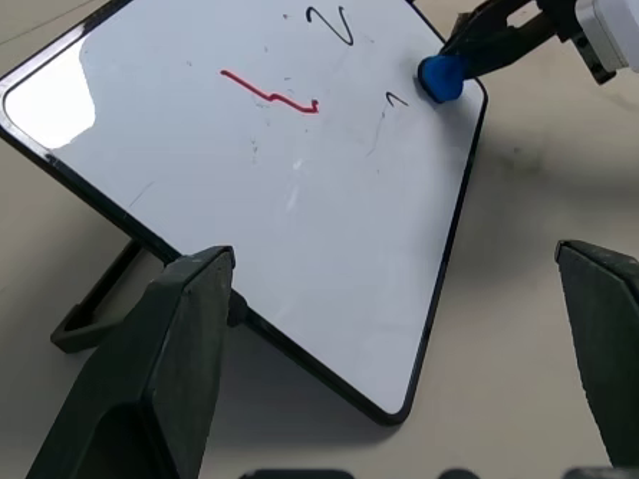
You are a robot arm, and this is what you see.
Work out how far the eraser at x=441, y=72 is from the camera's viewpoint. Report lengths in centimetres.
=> It's roughly 37.3 cm from the lens.
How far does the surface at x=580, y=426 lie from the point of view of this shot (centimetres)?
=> Its depth is about 24.3 cm.
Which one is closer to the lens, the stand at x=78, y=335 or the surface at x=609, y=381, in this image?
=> The surface at x=609, y=381 is nearer the lens.
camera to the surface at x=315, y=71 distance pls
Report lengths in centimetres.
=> That's 31.4 cm.
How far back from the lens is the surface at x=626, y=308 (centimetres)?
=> 9.0 cm, roughly.
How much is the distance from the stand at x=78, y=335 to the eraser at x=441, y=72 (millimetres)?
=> roughly 268 mm
